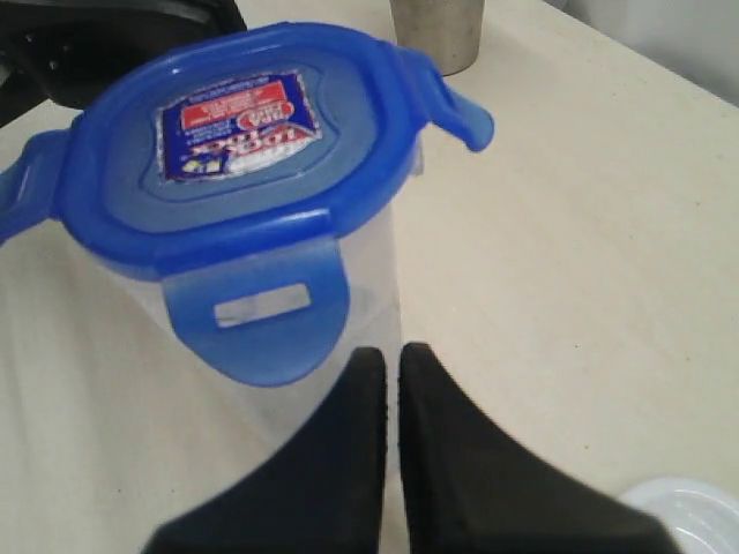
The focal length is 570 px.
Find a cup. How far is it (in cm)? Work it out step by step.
Location: (438, 29)
Edges: (396, 38), (480, 38)
Apparent size = 480 - 396 = 84 px
True size ≈ 6.5 cm
Distance from the camera = focal length × true size / apparent size = 570 × 6.5 / 84 = 44.1 cm
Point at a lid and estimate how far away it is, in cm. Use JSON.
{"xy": [231, 137], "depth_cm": 13.4}
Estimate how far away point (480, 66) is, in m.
0.45
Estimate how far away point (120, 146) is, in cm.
13.9
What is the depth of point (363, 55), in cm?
14.8
